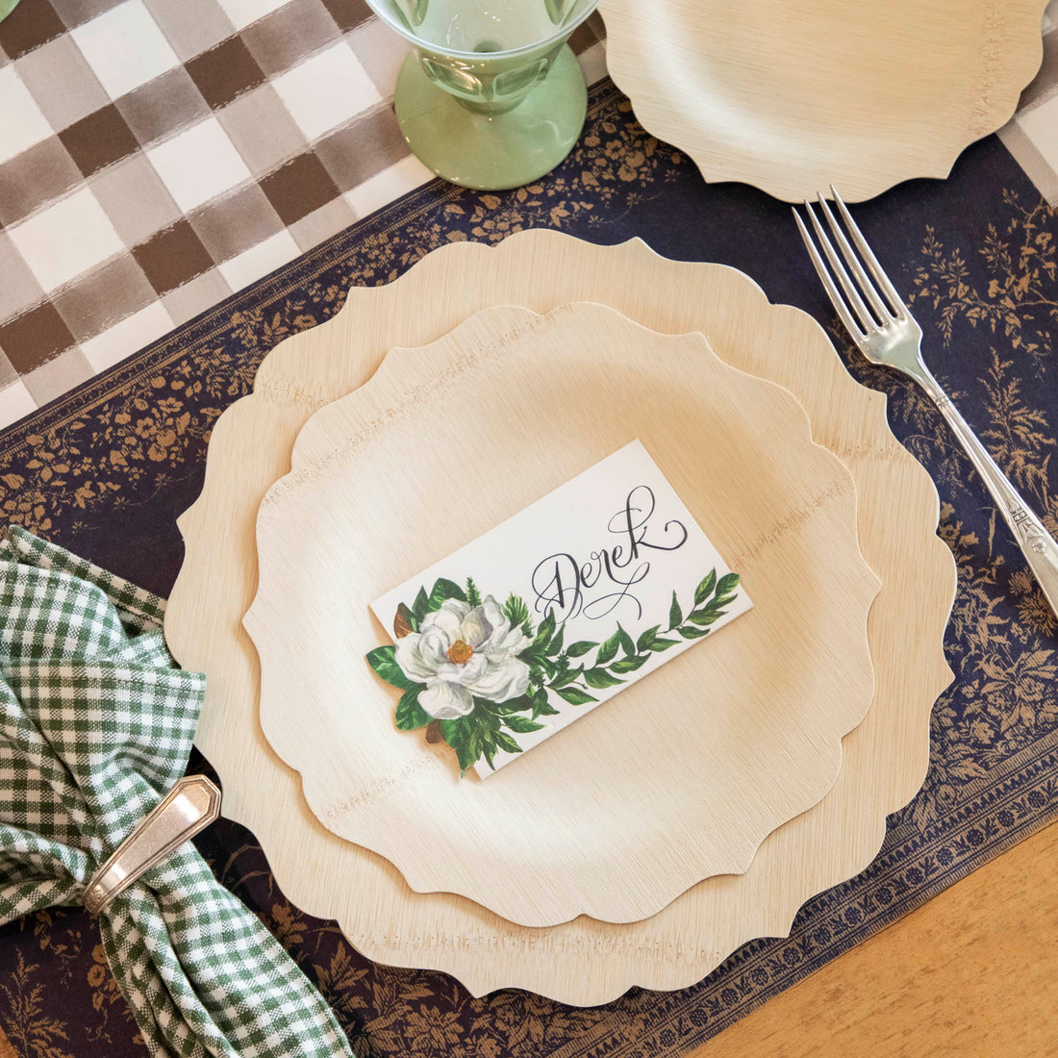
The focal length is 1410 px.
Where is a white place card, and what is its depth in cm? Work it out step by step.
Pixel: (554, 613)
Opposite edges: (395, 711), (697, 527)
Size in pixels = sqrt((697 - 395)^2 + (711 - 527)^2) = 354 px
Real size ≈ 12.5 cm
Depth = focal length * real size / size in pixels = 1410 * 12.5 / 354 = 49.8 cm
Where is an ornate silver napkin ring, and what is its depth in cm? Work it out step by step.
Pixel: (155, 839)
Opposite edges: (85, 906), (214, 783)
Size in pixels = sqrt((214 - 85)^2 + (906 - 783)^2) = 178 px
Real size ≈ 6.0 cm
Depth = focal length * real size / size in pixels = 1410 * 6.0 / 178 = 47.5 cm
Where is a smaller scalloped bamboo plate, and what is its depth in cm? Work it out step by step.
Pixel: (646, 738)
Opposite edges: (314, 420), (811, 806)
Size in pixels = sqrt((811 - 314)^2 + (806 - 420)^2) = 629 px
Real size ≈ 22.1 cm
Depth = focal length * real size / size in pixels = 1410 * 22.1 / 629 = 49.5 cm
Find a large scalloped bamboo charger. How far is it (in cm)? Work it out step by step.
Pixel: (706, 903)
Opposite edges: (209, 469), (922, 771)
Size in pixels = sqrt((922 - 209)^2 + (771 - 469)^2) = 774 px
Real size ≈ 26.9 cm
Depth = focal length * real size / size in pixels = 1410 * 26.9 / 774 = 49.0 cm
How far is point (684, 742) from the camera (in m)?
0.50
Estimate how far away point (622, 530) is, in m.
0.50
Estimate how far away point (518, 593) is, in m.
0.50
